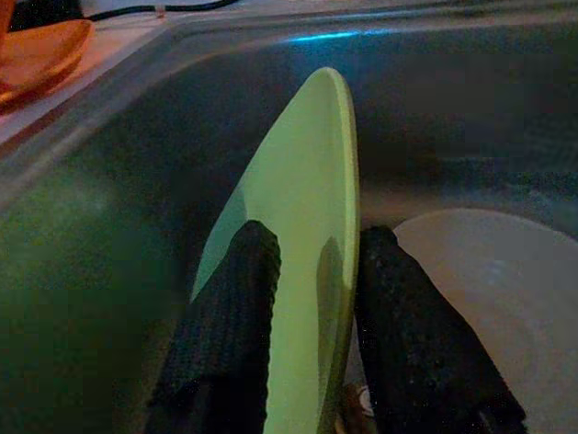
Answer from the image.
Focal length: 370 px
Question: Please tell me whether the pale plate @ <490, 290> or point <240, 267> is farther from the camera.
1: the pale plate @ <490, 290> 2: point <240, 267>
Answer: 1

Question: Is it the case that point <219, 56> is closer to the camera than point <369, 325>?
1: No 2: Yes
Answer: 1

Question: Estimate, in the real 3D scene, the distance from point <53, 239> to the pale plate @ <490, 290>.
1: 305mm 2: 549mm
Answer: 1

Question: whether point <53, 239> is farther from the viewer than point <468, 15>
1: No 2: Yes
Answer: 1

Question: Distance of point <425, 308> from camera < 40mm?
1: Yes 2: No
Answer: 2

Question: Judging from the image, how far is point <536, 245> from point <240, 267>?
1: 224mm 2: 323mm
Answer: 2

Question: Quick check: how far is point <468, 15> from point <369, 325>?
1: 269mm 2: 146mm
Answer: 1

